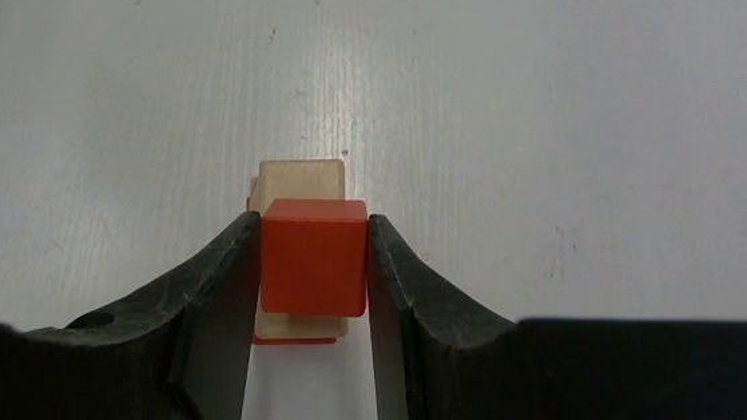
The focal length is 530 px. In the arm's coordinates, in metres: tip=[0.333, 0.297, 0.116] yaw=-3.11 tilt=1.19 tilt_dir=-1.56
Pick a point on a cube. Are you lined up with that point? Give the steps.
Cube: at (314, 237)
Going straight down, the gripper lands at: (313, 226)
Gap right in the image ≈ 0.001 m
Gap up in the image ≈ -0.004 m
Image right, in the arm's axes = (cos(yaw), sin(yaw)) = (cos(-3.11), sin(-3.11)) = (-1.000, -0.032)
Image up, in the arm's axes = (-sin(yaw), cos(yaw)) = (0.032, -1.000)
Move = gap right × image right + gap up × image up = 0.001 × (-1.000, -0.032) + (-0.004) × (0.032, -1.000) = (-0.001, 0.004) m
New position = tip + move = (0.333, 0.297) + (-0.001, 0.004) = (0.332, 0.301) m
Length of the move = √((-0.001)² + 0.004²) = 0.004 m
Lined up (within 0.02 m)? 0.004 < 0.02, so yes
